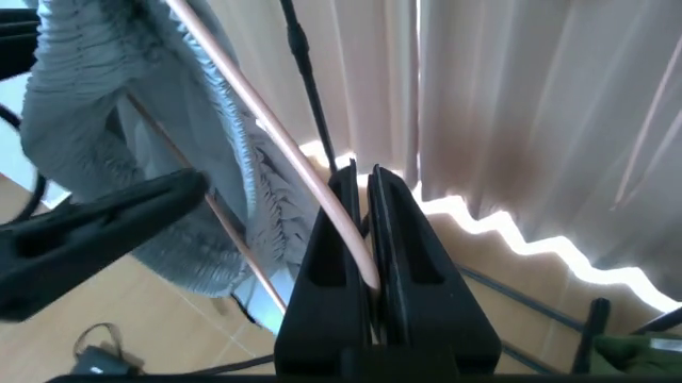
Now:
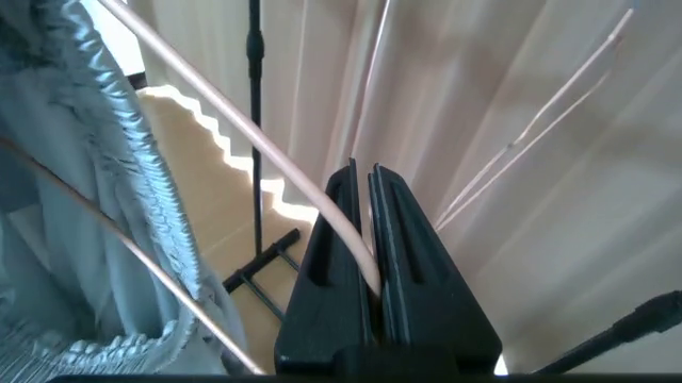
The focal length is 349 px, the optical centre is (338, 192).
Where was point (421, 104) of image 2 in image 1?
[482, 40]
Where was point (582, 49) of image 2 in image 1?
out of view
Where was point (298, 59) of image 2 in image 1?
[333, 37]
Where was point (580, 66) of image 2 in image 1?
out of view
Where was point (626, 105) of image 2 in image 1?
out of view
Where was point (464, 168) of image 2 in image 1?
[548, 93]
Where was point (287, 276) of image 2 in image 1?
hidden
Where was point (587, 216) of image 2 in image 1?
out of view
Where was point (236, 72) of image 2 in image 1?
[272, 71]
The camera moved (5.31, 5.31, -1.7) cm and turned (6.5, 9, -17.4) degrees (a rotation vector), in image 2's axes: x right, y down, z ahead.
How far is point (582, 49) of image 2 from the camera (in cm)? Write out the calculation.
Same point in image 1: out of view, so can't triangulate
Depth by eye ≈ 53.5 cm
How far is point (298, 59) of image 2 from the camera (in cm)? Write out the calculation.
Same point in image 1: (333, 37)
Lens distortion: small
Without the rotation = (333, 37) rotated by (-6.5, -9, 17.4) degrees = (319, 78)
Shift in x = 319 − 298 = 21 px
Pixels from centre = 319 − 338 = -19 px
Depth = (focal length × move right − pixels from centre × move ahead) / shift = (349 × 5.31 − (-19) × (-1.7)) / 21 = (1853.19 − 32.3) / 21 = 1820.89 / 21 = 86.7 cm
